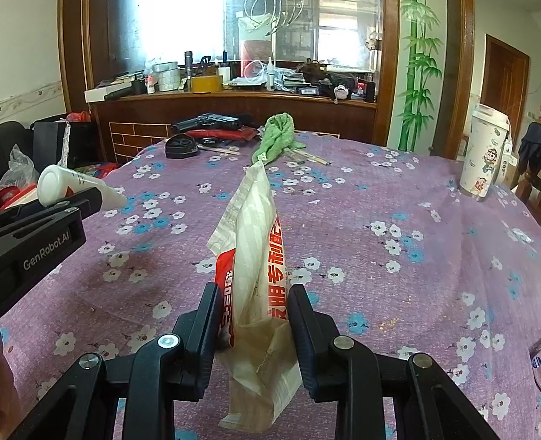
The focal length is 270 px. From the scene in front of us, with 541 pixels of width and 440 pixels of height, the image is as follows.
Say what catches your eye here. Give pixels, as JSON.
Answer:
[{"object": "tall white paper cup", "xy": [485, 154]}]

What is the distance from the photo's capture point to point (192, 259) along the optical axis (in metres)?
0.27

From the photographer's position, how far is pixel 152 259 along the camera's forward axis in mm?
264

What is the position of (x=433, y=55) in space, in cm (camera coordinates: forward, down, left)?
(65.3, -55.0, -56.5)

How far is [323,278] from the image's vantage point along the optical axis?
25.8cm

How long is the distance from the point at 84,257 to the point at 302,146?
0.47m

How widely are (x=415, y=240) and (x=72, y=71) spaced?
1.61 metres

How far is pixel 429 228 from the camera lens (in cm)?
33.5

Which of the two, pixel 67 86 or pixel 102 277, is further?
pixel 67 86

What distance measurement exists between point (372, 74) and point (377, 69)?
0.03 metres

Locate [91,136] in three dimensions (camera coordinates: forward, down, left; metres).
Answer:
(1.012, -0.400, 0.840)

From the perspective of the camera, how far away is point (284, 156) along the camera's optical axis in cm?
52.1

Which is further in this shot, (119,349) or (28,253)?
(119,349)

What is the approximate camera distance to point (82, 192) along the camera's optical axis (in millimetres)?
150

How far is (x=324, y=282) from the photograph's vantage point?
9.98 inches

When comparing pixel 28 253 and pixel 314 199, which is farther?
pixel 314 199

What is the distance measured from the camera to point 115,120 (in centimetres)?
97.2

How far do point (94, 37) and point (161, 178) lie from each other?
1.07 meters
